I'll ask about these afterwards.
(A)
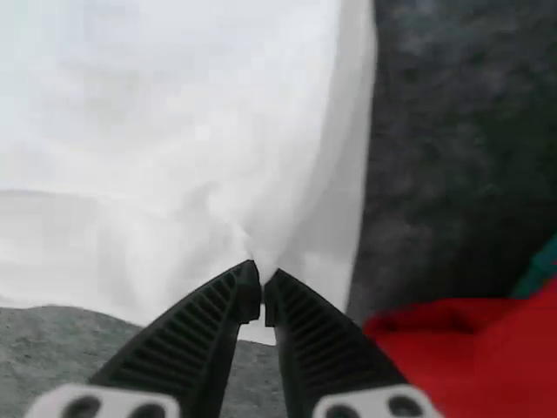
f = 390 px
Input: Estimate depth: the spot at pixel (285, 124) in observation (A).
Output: 117 millimeters
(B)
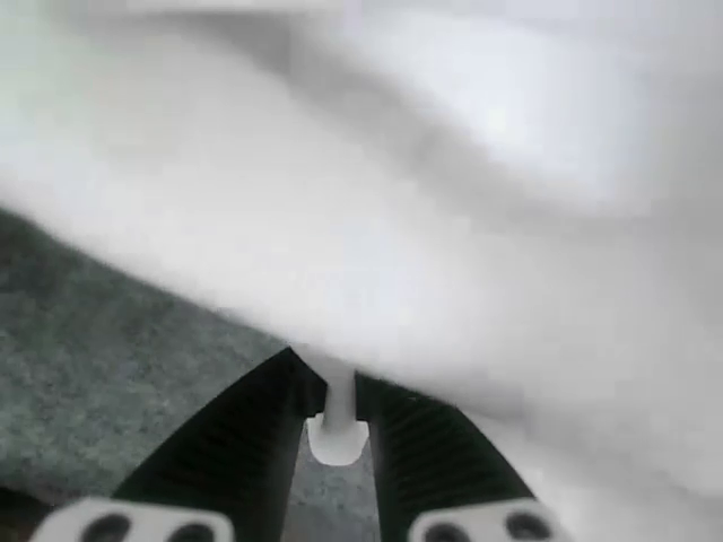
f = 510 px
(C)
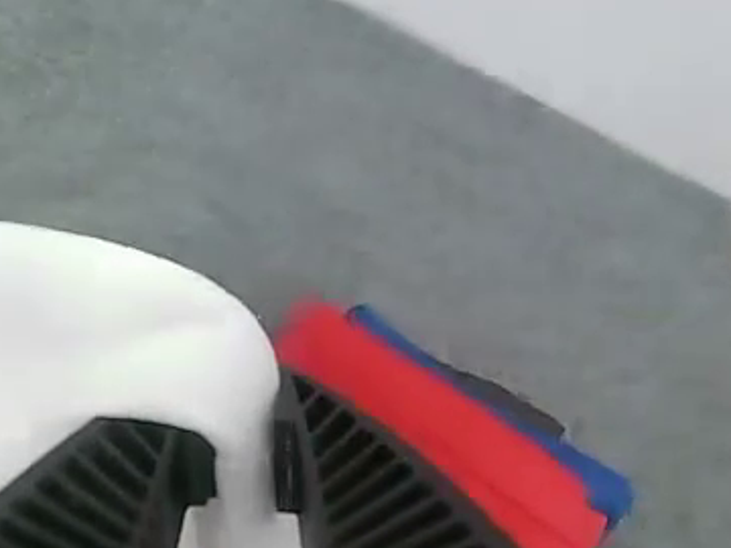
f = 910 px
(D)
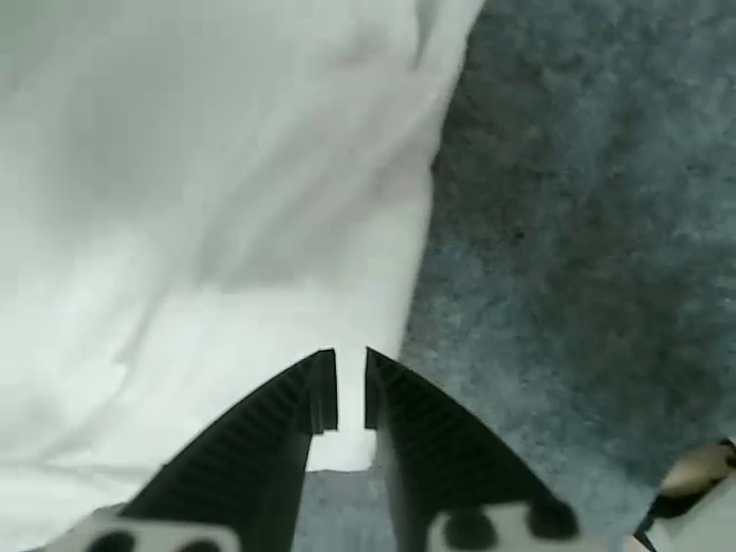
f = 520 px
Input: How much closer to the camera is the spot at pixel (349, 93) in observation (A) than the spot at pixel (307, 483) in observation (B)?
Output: 53 millimeters
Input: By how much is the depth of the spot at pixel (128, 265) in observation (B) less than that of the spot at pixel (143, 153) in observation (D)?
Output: 26 millimeters
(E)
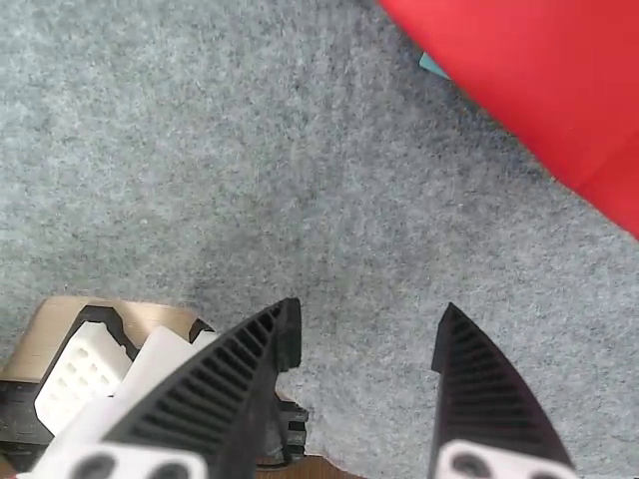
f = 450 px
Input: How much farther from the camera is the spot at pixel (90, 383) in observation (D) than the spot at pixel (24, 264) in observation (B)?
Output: 42 millimeters
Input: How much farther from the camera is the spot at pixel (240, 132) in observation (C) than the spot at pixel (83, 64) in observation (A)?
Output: 364 millimeters
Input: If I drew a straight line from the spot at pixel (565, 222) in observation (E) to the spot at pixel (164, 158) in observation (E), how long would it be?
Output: 175 millimeters
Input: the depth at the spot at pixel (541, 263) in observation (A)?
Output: 134 millimeters
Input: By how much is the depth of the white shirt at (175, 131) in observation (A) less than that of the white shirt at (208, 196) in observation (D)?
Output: 26 millimeters
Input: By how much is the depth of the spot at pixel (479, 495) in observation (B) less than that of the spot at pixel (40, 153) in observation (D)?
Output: 58 millimeters
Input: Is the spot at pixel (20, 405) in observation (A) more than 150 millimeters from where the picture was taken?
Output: yes
